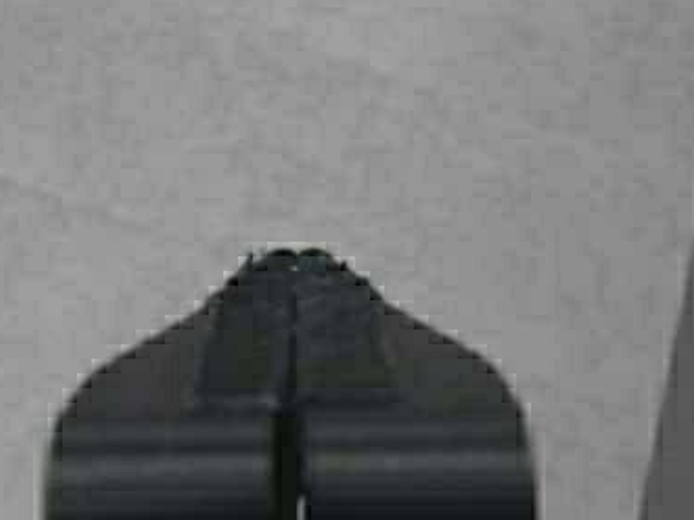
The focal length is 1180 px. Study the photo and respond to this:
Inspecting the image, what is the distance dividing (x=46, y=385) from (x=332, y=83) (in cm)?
49.2

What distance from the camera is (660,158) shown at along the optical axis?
4.537ft

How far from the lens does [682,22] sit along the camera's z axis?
1512 millimetres

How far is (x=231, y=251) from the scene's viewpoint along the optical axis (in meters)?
1.257

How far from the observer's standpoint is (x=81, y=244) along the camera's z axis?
1.255 m

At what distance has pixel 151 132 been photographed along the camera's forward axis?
4.394 ft

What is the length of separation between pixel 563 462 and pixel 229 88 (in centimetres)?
57.6

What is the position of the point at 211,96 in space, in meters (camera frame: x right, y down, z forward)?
(-0.159, -0.193, 1.375)

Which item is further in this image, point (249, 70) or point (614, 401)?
point (249, 70)

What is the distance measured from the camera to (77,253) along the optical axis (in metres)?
1.250

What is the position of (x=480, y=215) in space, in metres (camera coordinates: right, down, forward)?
(0.149, -0.050, 1.313)

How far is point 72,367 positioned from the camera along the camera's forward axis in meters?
1.185

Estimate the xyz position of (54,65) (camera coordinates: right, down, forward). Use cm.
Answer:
(-34.6, -23.1, 138.1)

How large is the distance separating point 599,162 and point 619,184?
0.037 metres

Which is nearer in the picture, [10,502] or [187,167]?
[10,502]

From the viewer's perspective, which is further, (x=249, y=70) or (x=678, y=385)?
(x=249, y=70)

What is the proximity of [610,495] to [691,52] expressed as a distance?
0.623 metres

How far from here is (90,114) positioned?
1346 millimetres

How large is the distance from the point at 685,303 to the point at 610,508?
256mm

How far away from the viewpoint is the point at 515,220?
1312mm

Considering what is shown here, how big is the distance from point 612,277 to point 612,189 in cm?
12.2
